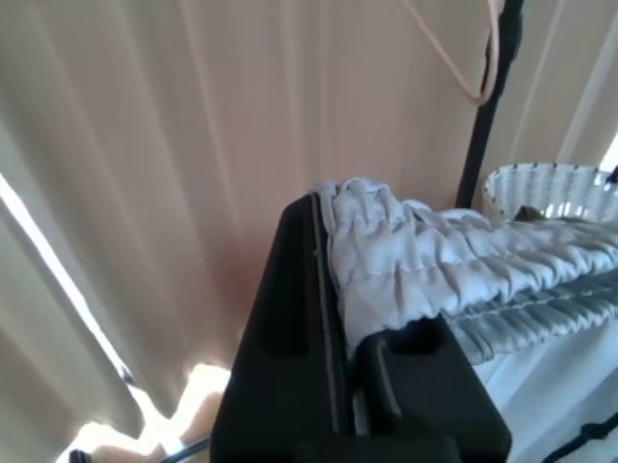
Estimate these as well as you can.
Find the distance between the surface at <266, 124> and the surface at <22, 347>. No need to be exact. Best guess: 55 cm.
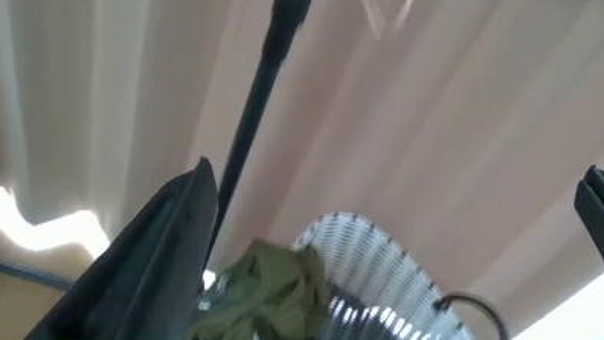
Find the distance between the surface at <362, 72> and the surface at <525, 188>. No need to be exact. Best guess: 47 cm.
